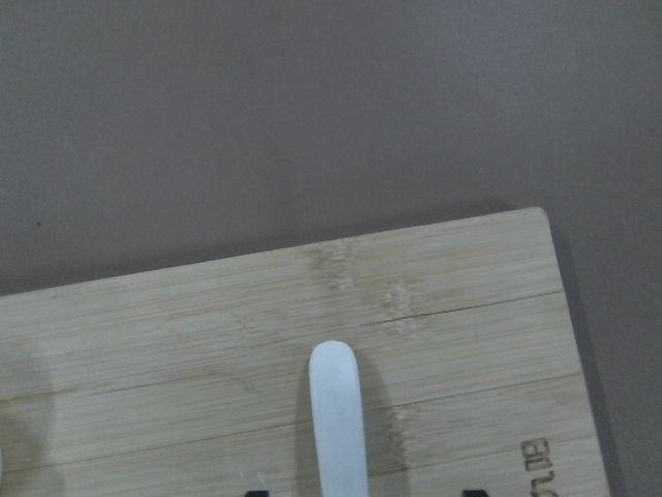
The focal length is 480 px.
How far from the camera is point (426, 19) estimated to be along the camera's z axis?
0.212 meters

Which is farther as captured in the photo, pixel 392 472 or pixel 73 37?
pixel 73 37

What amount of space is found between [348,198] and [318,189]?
0.043ft

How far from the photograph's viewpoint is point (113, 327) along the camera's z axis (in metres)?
0.180

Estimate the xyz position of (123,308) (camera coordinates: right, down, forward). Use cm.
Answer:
(-7.8, 2.1, 18.1)

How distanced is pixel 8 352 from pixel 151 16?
0.150 metres

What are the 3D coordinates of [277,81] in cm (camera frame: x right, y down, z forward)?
(-2.3, -7.3, 20.8)

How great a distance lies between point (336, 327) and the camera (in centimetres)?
18.1

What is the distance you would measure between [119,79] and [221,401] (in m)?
0.142

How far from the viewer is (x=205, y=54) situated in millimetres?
209

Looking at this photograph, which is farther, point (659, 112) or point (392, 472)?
point (659, 112)

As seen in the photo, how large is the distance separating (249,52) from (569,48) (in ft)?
0.459

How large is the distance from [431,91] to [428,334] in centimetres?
10.4

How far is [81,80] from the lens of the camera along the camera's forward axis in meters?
0.207

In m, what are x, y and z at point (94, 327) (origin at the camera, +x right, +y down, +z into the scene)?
(-0.089, 0.029, 0.180)

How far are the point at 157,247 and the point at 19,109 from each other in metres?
0.087

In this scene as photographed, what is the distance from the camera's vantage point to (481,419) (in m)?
0.178

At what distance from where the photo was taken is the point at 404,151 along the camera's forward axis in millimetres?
204

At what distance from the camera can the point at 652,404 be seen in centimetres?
19.1

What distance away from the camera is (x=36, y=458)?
17.3 cm
